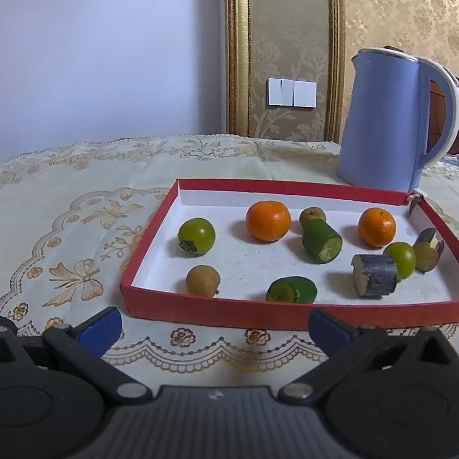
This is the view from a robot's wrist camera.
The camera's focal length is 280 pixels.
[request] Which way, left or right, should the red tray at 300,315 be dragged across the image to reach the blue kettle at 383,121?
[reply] Right
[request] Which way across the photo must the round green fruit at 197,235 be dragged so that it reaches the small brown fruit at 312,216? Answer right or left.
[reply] Right
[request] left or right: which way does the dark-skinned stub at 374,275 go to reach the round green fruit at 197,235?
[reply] Left
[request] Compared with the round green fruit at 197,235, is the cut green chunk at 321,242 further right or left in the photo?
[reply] Right
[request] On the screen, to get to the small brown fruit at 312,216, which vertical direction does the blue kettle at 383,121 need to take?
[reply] Down
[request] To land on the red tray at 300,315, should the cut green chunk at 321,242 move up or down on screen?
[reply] Down
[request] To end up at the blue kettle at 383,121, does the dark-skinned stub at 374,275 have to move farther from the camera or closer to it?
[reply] Farther
